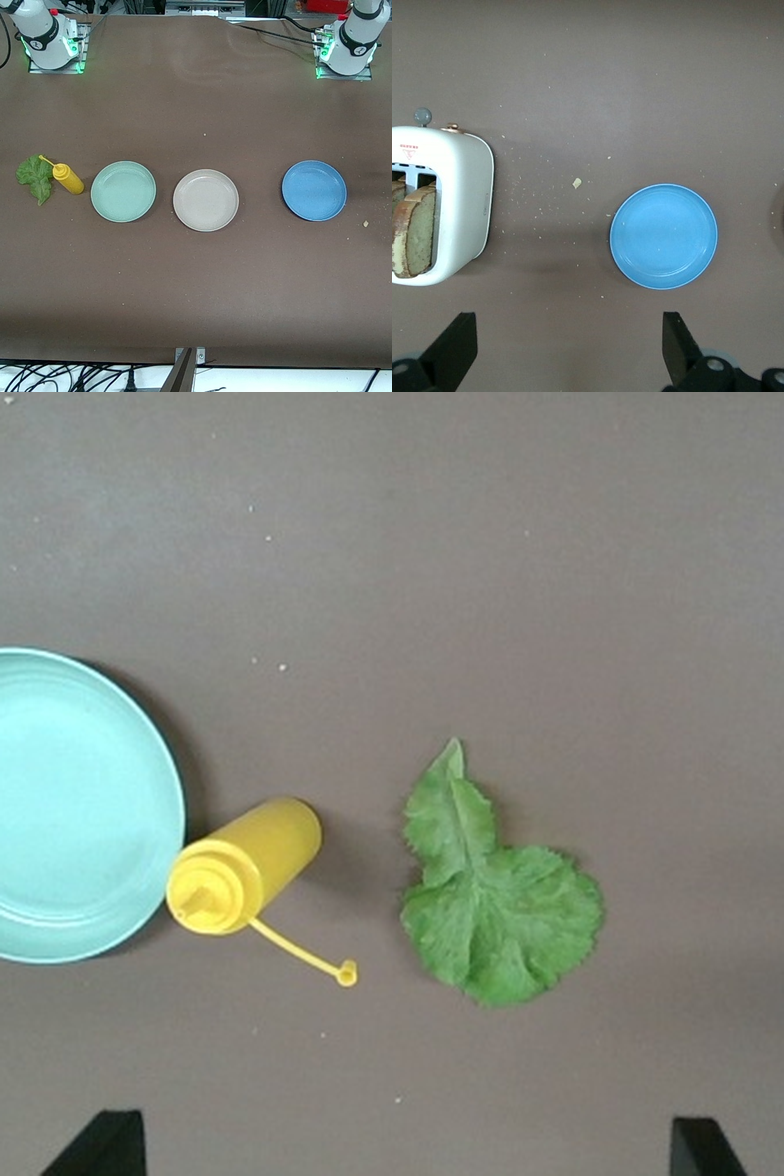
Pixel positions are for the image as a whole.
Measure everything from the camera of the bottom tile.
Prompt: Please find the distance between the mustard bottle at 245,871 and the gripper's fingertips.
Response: around 28.3 cm

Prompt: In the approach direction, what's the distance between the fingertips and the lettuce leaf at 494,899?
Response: around 39.3 cm

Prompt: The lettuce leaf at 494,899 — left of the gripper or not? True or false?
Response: false

